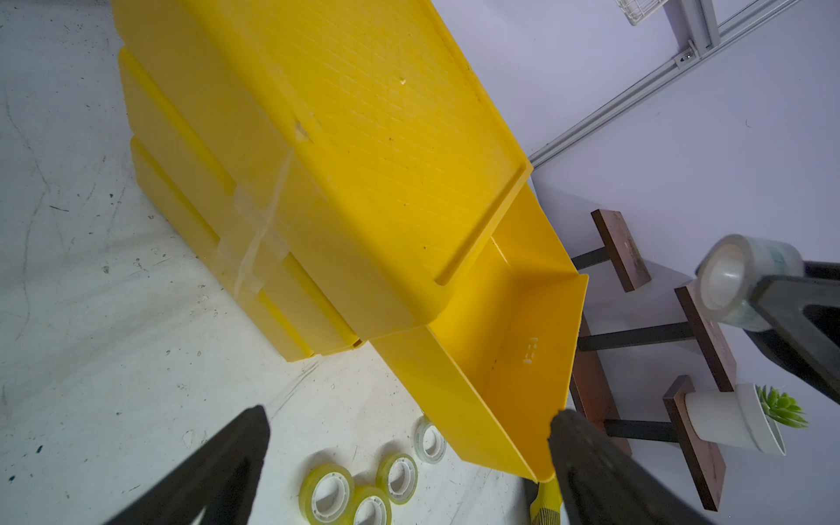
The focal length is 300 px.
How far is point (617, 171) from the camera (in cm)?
67.8
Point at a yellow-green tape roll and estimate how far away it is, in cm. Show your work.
Position in the image: (369, 505)
Opposite edges: (350, 505), (390, 505)
Apparent size = 390 - 350 = 40 px
Real size: about 4.1 cm
Depth = focal length * real size / apparent size = 300 * 4.1 / 40 = 30.8 cm
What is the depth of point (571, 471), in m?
0.089
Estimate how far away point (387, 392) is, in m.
0.353
